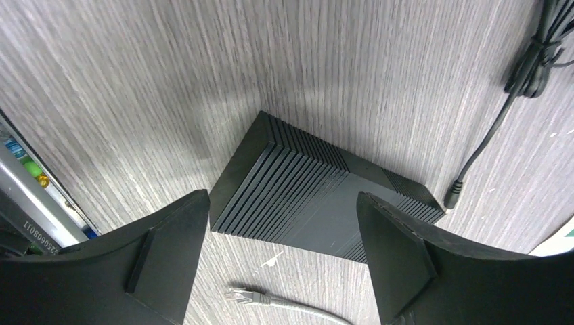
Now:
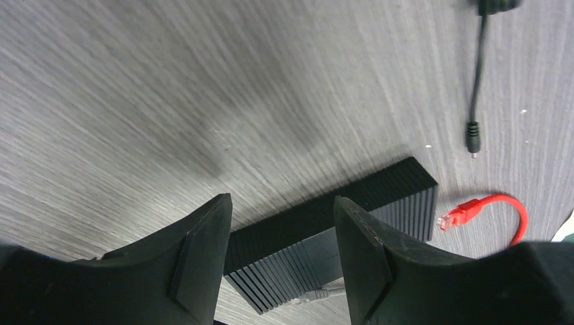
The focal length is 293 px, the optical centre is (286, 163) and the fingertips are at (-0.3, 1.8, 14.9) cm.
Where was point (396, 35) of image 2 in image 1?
[445, 79]
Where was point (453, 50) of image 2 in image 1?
[474, 113]
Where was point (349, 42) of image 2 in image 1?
[412, 67]
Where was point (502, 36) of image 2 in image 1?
[507, 119]
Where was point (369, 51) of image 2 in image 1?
[422, 81]
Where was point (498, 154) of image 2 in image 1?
[460, 220]
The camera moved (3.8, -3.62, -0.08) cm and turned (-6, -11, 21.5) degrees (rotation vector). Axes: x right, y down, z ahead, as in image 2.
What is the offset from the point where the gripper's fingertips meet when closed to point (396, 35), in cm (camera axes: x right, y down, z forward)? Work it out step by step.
Same point in image 1: (445, 79)
Lens distortion: small
Corrected for the turn = (445, 79) rotated by (6, 11, -21.5) degrees = (478, -43)
Parallax in x = 478 - 396 = 82 px
Pixels from centre = 478 - 286 = 192 px
Depth = (focal length * move right - pixels from centre * move ahead) / parallax = (293 * 3.8 - 192 * (-0.08)) / 82 = (1113.4 - (-15.36)) / 82 = 1128.76 / 82 = 13.8 cm
Right of the camera = (x - centre x) * depth / focal length = (396 - 286) * 13.8 / 293 = 5.2 cm
Down from the camera = (y - centre y) * depth / focal length = (35 - 163) * 13.8 / 293 = -6.0 cm
Offset = (right, down, depth) - fingertips = (5.2, -6.0, 13.8) - (-0.3, 1.8, 14.9) = (5.5, -7.8, -1.1) cm
Between the fingers? no
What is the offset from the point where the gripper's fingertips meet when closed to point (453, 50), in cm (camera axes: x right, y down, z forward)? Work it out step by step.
Same point in image 1: (474, 113)
Lens distortion: small
Corrected for the turn = (474, 113) rotated by (6, 11, -21.5) degrees = (528, -20)
Parallax in x = 528 - 453 = 75 px
Pixels from centre = 528 - 286 = 242 px
Depth = (focal length * move right - pixels from centre * move ahead) / parallax = (293 * 3.8 - 242 * (-0.08)) / 75 = (1113.4 - (-19.36)) / 75 = 1132.76 / 75 = 15.1 cm
Right of the camera = (x - centre x) * depth / focal length = (453 - 286) * 15.1 / 293 = 8.6 cm
Down from the camera = (y - centre y) * depth / focal length = (50 - 163) * 15.1 / 293 = -5.8 cm
Offset = (right, down, depth) - fingertips = (8.6, -5.8, 15.1) - (-0.3, 1.8, 14.9) = (8.9, -7.6, 0.2) cm
Between the fingers? no
